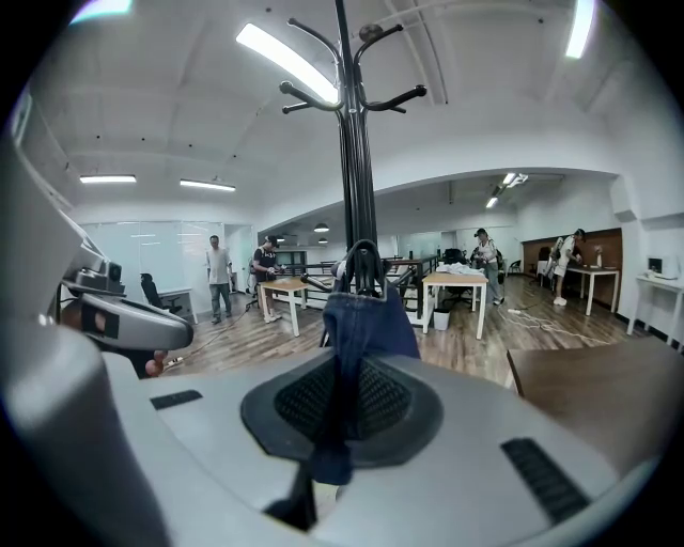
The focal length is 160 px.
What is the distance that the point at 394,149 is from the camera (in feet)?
6.952

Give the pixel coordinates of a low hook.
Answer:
(362, 259)

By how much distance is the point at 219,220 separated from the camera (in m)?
3.524

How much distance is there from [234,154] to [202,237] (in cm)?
217.4

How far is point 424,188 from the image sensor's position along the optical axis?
13.068 ft

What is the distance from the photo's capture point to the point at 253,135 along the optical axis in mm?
2301

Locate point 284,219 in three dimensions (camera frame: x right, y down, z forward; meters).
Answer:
(-1.452, -1.199, 3.628)

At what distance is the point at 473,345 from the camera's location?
4.738 ft

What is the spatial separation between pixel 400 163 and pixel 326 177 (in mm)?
1409

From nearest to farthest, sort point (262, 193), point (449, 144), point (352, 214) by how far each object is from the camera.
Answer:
point (352, 214), point (449, 144), point (262, 193)

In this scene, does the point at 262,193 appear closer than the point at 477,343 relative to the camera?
No

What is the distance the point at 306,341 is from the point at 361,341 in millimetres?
2166

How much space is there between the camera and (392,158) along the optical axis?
85.84 inches

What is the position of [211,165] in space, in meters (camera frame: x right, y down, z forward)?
(-3.203, -2.494, 2.759)

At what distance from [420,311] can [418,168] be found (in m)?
2.094

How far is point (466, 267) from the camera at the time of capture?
2.065 meters

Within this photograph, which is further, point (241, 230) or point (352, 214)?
point (241, 230)

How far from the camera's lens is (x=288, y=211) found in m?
3.533
